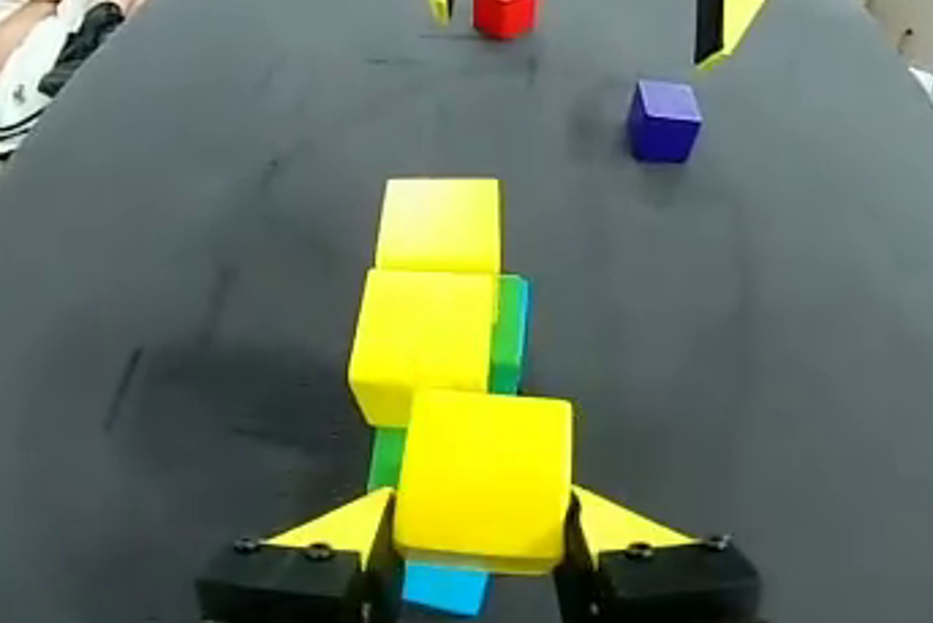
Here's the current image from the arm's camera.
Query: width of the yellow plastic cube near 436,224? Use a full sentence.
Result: The breadth of the yellow plastic cube near 436,224 is about 1.2 inches.
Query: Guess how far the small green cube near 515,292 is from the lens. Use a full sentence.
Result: The camera sees the small green cube near 515,292 at a depth of 6.7 inches.
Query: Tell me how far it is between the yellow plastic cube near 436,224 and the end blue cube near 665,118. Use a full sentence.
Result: The distance from the yellow plastic cube near 436,224 to the end blue cube near 665,118 is 6.7 inches.
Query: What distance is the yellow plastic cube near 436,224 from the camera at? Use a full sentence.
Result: The yellow plastic cube near 436,224 sits 5.7 inches from the camera.
